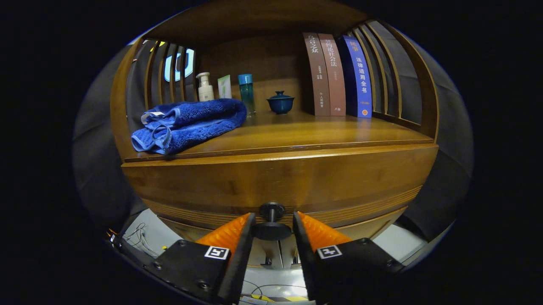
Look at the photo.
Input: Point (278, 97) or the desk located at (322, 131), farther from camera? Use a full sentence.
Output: Of the pair point (278, 97) and the desk located at (322, 131), the one farther out is point (278, 97).
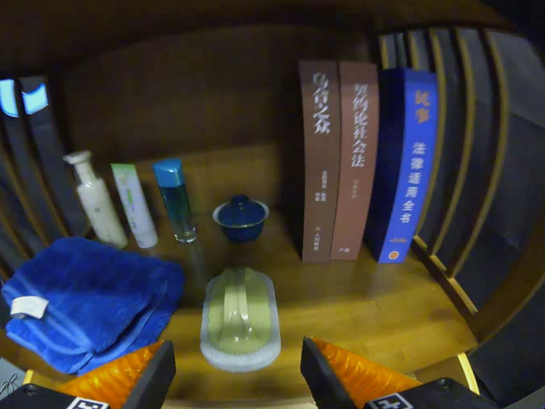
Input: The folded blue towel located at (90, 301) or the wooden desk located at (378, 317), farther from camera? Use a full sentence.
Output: Of the pair the folded blue towel located at (90, 301) and the wooden desk located at (378, 317), the one farther out is the wooden desk.
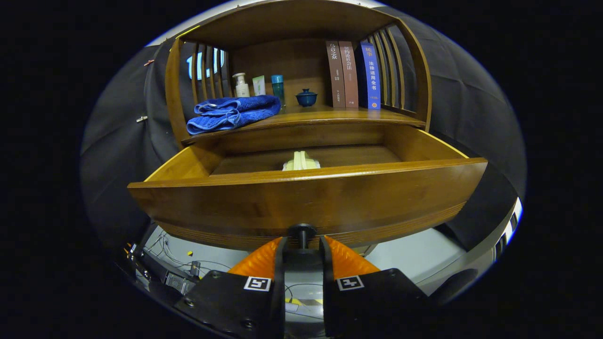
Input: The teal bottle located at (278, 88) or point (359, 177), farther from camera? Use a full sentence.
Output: Of the pair the teal bottle located at (278, 88) and point (359, 177), the one farther out is the teal bottle located at (278, 88).
